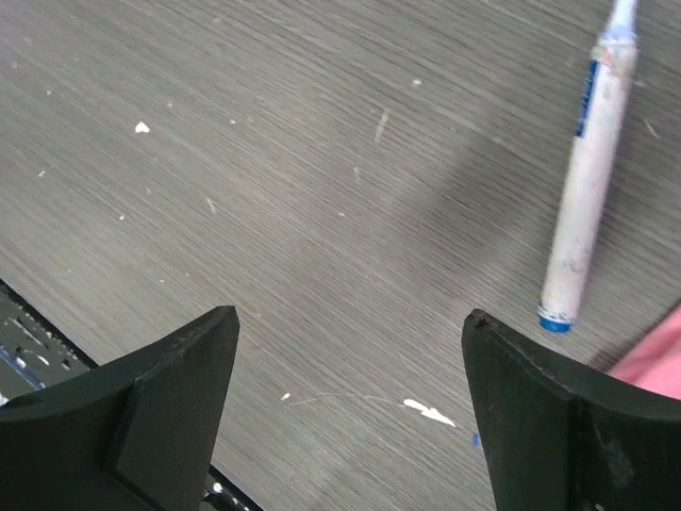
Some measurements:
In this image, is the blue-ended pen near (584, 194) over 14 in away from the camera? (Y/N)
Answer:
N
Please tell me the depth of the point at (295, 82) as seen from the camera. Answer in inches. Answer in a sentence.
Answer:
From the lens, the point at (295, 82) is about 9.1 in away.
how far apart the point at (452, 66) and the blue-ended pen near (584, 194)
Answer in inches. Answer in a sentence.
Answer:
Measured in 3D, the distance from the point at (452, 66) to the blue-ended pen near (584, 194) is 3.0 in.
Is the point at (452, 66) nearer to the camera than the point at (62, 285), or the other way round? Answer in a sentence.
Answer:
Comparing the point at (62, 285) and the point at (452, 66), the smaller distance from the camera belongs to the point at (452, 66).
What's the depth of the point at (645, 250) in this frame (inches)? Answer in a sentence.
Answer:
The point at (645, 250) is at a depth of 7.2 in.
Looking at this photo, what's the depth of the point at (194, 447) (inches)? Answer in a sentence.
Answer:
In camera coordinates, the point at (194, 447) has a depth of 4.4 in.
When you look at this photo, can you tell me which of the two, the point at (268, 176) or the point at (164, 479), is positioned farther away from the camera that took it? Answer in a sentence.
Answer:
Of the point at (268, 176) and the point at (164, 479), the one with the larger depth is the point at (268, 176).
